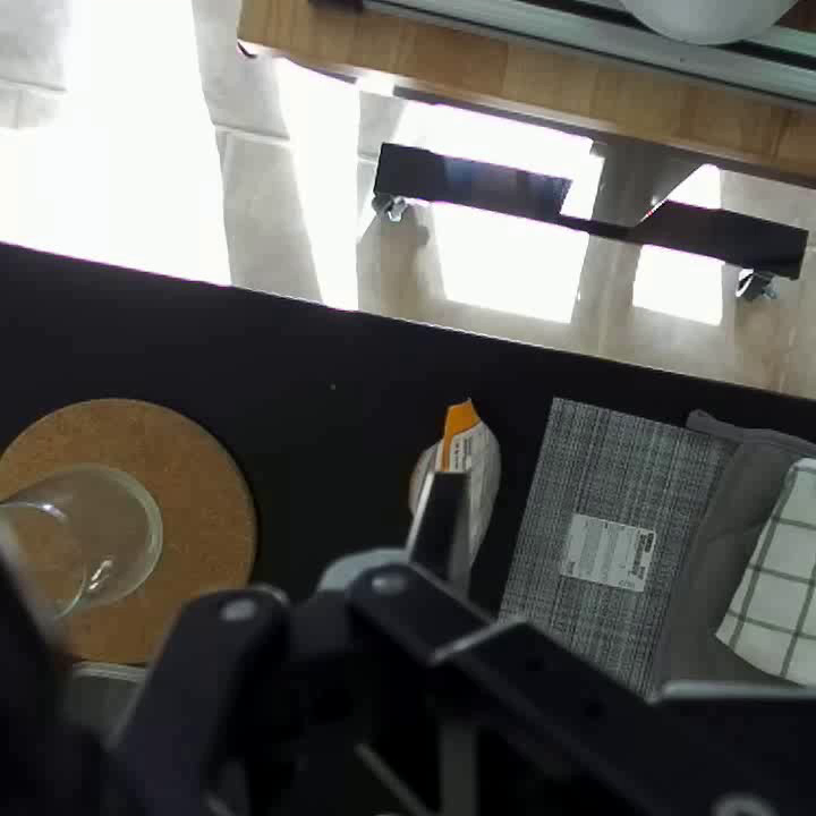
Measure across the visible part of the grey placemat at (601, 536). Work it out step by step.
Actual span ≈ 11.4 cm
Endpoints: (525, 509), (678, 564)
Span in pixels = √((678 − 525)² + (564 − 509)²) = 163 px
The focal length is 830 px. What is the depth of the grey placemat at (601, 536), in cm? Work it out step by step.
Distance = focal length × actual span ÷ span in pixels = 830 × 11.4 ÷ 163 = 58.0 cm
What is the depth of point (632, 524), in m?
0.58
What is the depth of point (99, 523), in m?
0.54
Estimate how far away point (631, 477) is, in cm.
57.7
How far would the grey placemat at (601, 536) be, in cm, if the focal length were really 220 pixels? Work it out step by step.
Distance = focal length × actual span ÷ span in pixels = 220 × 11.4 ÷ 163 = 15.4 cm
